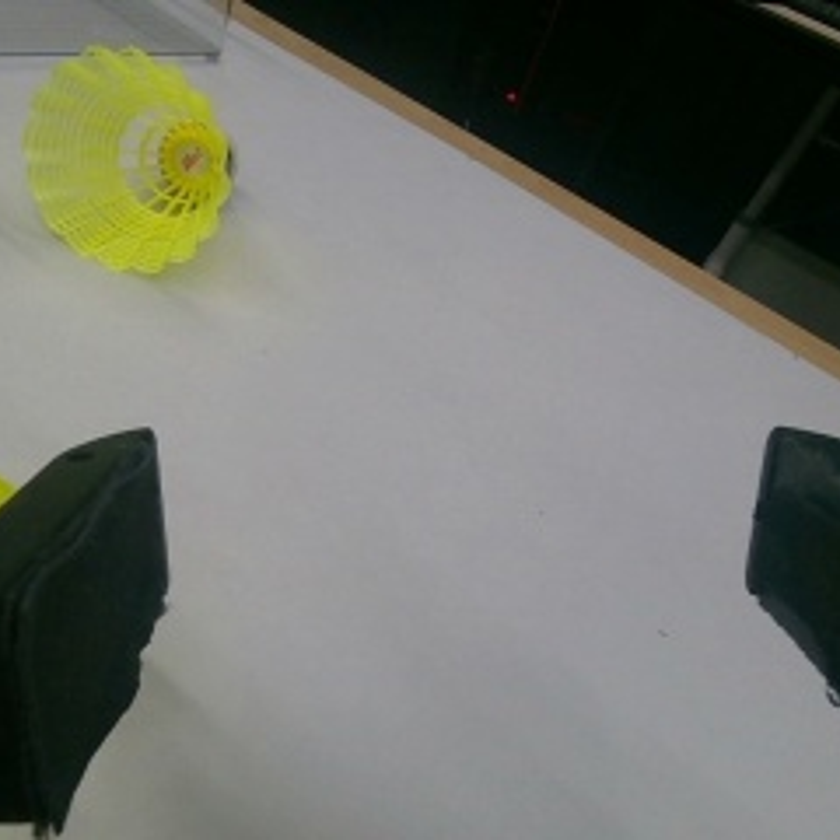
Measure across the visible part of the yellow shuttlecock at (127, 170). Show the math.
Physical size ≈ 6.5 cm
Opposite edges: (127, 50), (127, 267)
Apparent size = 267 - 50 = 217 px
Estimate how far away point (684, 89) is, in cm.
145.7
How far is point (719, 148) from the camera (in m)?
1.481
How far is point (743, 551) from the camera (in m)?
0.239
